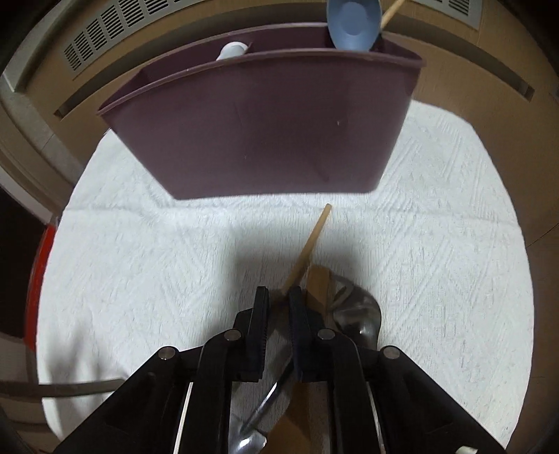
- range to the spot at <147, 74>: 108 mm
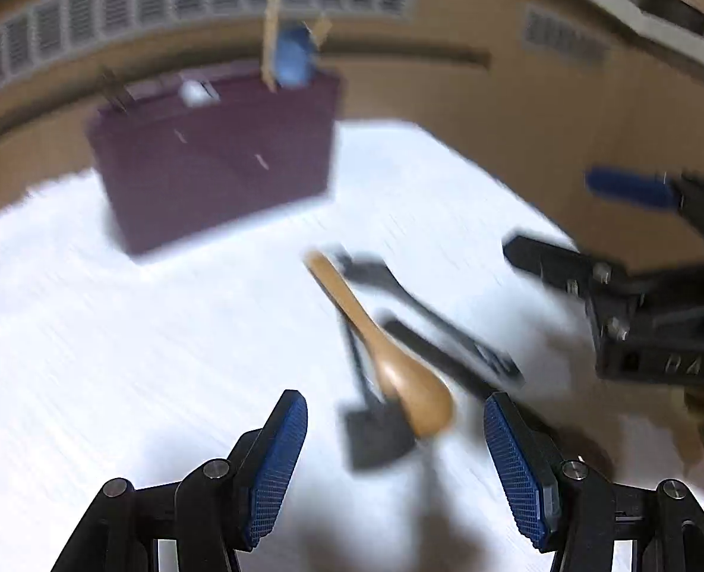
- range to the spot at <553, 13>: 404 mm
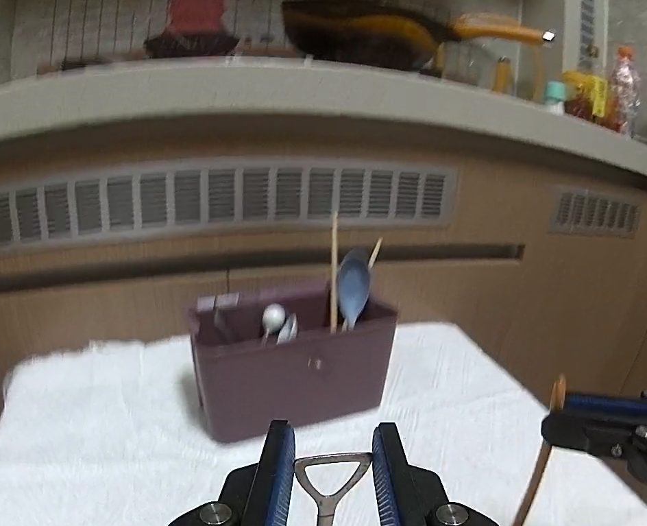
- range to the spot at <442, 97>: 457 mm
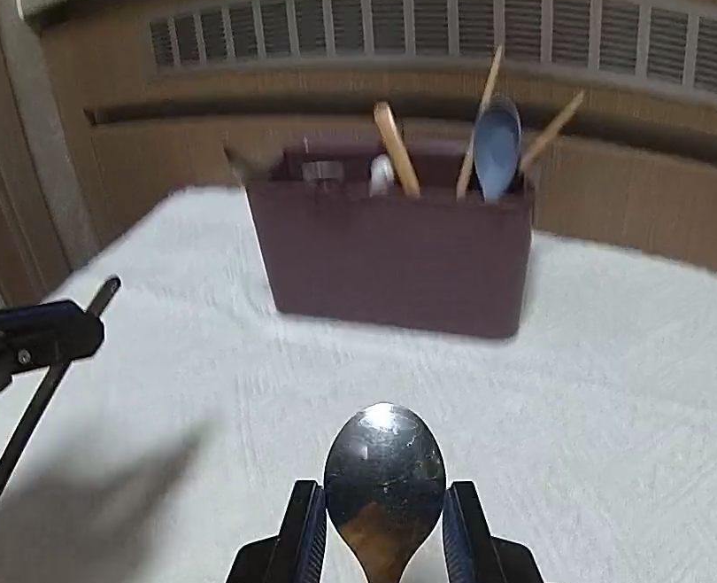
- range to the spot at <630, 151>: 390 mm
